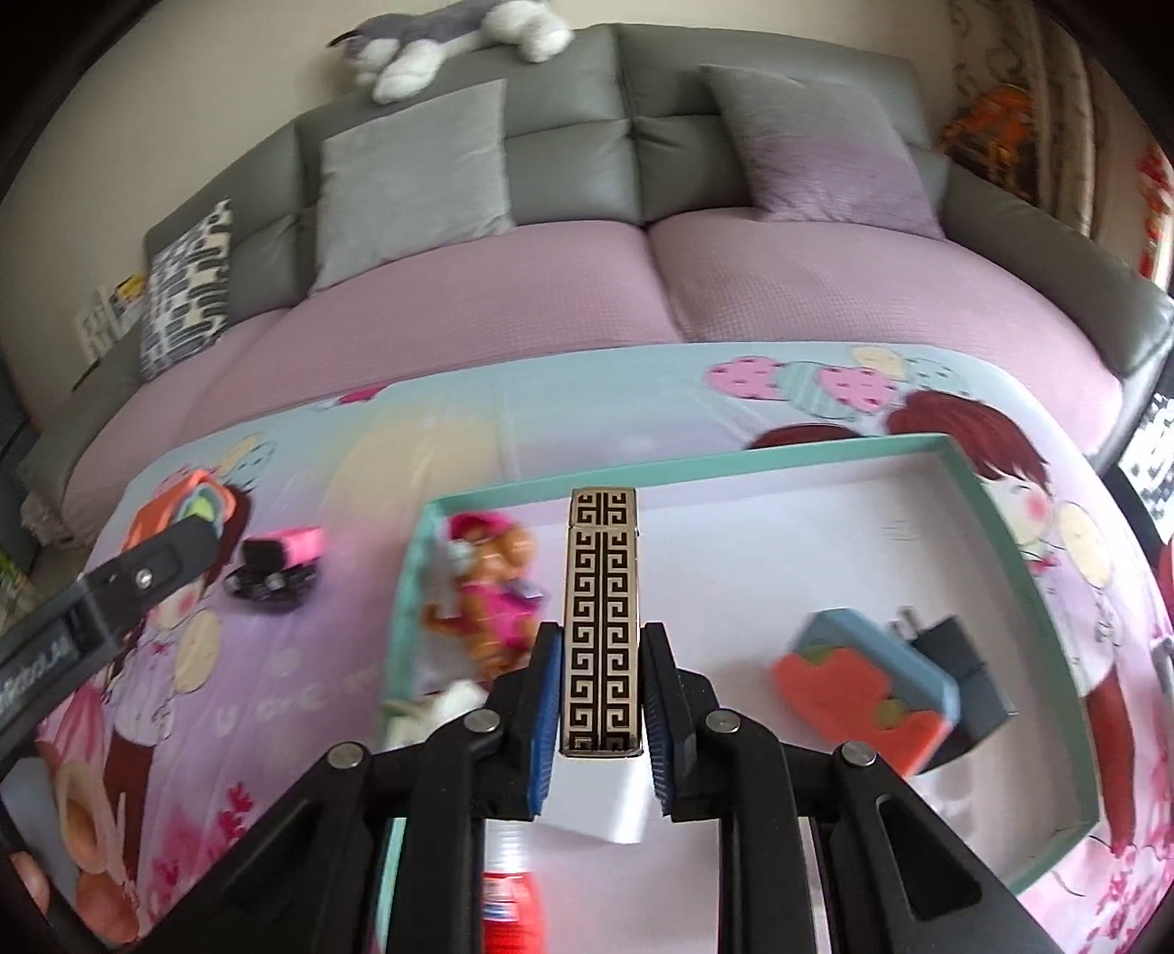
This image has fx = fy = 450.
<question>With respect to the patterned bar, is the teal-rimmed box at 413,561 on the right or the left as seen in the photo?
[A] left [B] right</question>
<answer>[A] left</answer>
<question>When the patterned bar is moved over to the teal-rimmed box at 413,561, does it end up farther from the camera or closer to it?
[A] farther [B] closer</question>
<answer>[A] farther</answer>
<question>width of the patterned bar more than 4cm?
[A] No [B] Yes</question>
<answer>[A] No</answer>
